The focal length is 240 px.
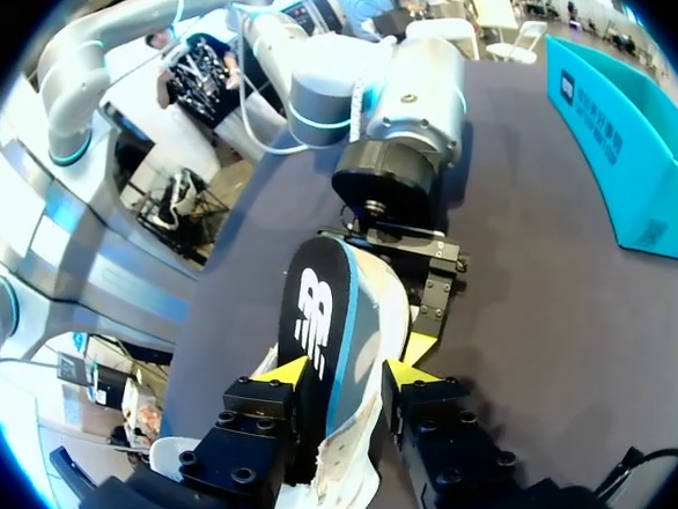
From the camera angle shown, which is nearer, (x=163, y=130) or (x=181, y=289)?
(x=181, y=289)

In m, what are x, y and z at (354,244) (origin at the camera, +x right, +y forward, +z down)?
(0.013, 0.209, -0.008)

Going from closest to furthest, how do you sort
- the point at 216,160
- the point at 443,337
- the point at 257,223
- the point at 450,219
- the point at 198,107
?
the point at 443,337, the point at 450,219, the point at 257,223, the point at 198,107, the point at 216,160

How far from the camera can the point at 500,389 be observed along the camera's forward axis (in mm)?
149

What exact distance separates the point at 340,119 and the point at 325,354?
0.276m

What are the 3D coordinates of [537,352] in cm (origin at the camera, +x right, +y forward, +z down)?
(17.3, 14.7, 8.3)

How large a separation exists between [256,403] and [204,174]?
10.664 ft

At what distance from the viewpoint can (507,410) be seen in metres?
0.136

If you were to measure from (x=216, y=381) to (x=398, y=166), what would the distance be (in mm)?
341

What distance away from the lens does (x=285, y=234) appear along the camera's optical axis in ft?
1.162

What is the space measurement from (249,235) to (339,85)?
27.9 centimetres

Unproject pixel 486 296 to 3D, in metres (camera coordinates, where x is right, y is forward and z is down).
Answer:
(0.137, 0.195, 0.038)

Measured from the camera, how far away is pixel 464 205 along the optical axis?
251 millimetres

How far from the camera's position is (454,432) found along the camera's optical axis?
5.7 centimetres

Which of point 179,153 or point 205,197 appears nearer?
point 205,197

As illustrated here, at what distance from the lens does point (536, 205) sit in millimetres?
208

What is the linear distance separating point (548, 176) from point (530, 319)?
193mm

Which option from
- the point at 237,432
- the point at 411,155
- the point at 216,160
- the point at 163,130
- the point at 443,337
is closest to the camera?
the point at 237,432

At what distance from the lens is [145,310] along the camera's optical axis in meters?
0.512

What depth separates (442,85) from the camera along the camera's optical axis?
0.185 meters

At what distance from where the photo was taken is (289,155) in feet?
1.554

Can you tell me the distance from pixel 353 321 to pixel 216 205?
2.397 meters
